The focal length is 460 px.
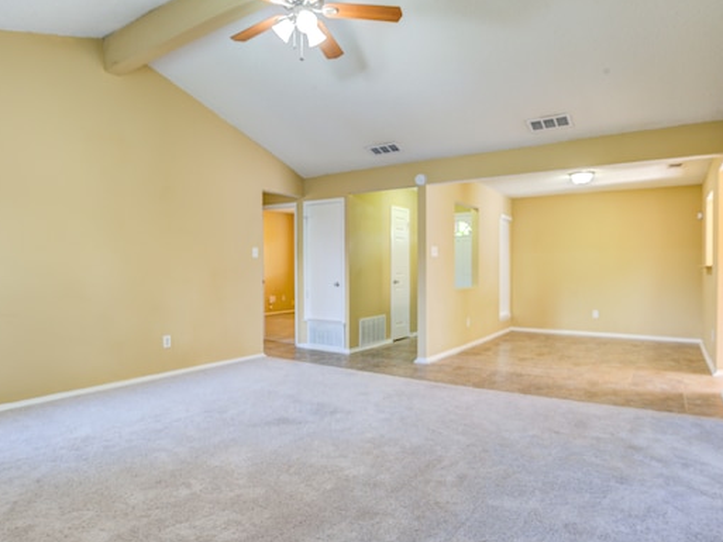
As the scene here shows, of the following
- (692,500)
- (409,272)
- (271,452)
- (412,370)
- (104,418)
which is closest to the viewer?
(692,500)

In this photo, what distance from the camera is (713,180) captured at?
4989 mm

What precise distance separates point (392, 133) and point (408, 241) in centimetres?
287

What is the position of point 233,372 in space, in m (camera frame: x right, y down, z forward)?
(-1.40, 1.11, 5.07)

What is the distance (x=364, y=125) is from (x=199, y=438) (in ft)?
11.2

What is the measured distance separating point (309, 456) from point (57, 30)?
406cm

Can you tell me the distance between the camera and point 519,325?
8342 mm

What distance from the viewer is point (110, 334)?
4474mm

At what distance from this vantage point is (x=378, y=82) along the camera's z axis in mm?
4175

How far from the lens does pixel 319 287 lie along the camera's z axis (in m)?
6.54

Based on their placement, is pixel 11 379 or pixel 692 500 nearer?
pixel 692 500

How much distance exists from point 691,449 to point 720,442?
298mm

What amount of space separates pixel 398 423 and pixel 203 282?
9.84 feet

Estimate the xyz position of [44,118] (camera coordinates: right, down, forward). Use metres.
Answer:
(-2.70, -1.29, 4.05)

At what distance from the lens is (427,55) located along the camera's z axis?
12.2ft

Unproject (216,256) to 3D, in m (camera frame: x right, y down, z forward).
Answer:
(-1.69, -0.16, 5.45)

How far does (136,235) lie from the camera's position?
185 inches

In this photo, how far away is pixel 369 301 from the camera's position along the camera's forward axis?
6.70 meters

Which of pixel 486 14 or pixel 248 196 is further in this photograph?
pixel 248 196

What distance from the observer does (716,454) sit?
275 centimetres

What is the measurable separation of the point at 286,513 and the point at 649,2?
3.62 meters

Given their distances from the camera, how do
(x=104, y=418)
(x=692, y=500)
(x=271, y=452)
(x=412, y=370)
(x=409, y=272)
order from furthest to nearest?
(x=409, y=272), (x=412, y=370), (x=104, y=418), (x=271, y=452), (x=692, y=500)

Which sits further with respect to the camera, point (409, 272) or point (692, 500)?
point (409, 272)
